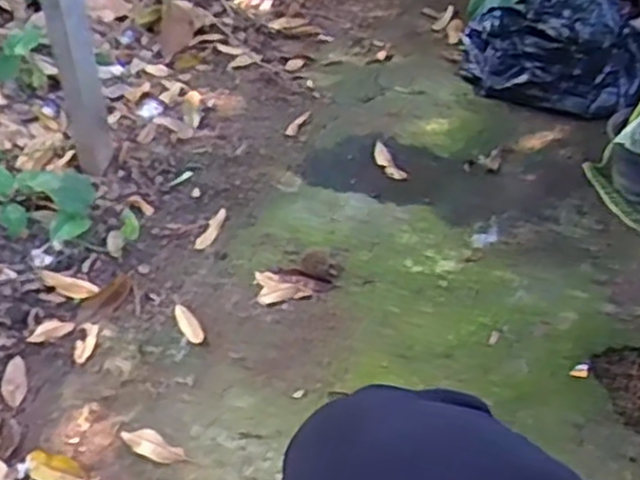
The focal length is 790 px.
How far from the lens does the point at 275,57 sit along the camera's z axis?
67.28 inches

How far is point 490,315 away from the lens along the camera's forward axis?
3.608 ft

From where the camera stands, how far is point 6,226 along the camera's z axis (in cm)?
126.1

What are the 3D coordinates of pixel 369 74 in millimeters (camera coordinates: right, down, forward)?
(103, -345, 1637)

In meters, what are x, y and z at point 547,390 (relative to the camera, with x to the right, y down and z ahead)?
(0.292, 0.192, 1.014)

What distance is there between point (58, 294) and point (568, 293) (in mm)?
752

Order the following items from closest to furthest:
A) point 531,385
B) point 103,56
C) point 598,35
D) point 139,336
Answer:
1. point 531,385
2. point 139,336
3. point 598,35
4. point 103,56

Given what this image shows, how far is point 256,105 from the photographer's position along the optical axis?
157.3cm

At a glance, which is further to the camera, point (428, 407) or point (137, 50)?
point (137, 50)

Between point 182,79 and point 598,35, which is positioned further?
point 182,79

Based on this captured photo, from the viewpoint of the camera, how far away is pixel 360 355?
1.080 m

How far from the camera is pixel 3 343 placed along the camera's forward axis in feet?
3.728

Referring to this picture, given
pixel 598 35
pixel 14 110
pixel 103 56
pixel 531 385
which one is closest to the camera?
pixel 531 385

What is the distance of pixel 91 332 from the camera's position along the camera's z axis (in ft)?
3.804

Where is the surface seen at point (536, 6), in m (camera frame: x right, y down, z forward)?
(0.382, -0.412, 1.383)

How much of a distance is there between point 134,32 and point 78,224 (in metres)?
0.669

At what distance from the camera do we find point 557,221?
1232 millimetres

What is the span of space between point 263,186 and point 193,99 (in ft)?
1.024

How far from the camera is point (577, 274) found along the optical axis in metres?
1.142

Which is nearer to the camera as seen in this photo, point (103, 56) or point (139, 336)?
point (139, 336)

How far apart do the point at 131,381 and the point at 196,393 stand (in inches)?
3.87

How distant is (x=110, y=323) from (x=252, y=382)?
25.4 centimetres

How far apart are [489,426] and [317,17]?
58.60 inches
